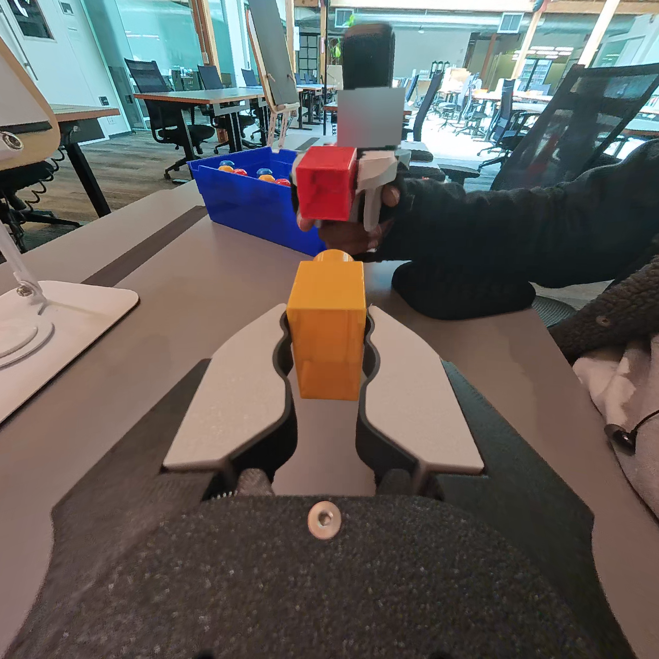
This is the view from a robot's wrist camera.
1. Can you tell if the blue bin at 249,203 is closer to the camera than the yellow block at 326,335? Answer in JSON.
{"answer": false}
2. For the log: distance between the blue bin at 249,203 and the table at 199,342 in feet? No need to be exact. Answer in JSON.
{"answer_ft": 1}
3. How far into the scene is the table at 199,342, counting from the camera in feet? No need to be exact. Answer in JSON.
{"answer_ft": 1}
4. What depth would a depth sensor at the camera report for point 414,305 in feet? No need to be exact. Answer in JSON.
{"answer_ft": 1}
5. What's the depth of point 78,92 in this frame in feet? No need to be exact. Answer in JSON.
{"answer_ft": 14}
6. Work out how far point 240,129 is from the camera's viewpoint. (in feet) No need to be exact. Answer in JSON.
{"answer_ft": 13}
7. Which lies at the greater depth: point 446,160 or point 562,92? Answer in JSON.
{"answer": "point 446,160"}
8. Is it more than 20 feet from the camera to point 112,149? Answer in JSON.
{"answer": false}
